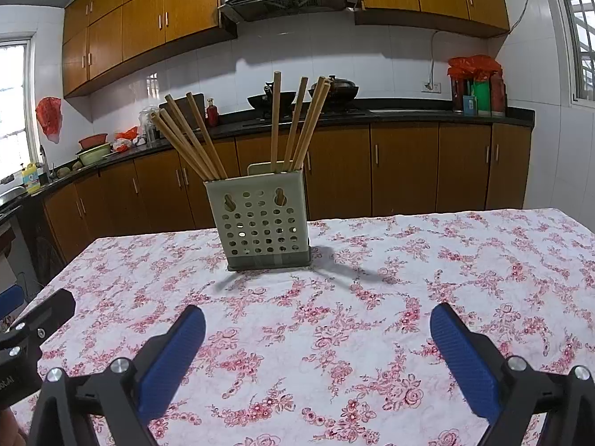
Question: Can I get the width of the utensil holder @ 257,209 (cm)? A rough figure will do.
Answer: 13 cm

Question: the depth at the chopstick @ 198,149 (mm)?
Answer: 308 mm

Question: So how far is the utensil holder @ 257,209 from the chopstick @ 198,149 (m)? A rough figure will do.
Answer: 0.11 m

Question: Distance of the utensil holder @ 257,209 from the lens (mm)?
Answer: 363 mm

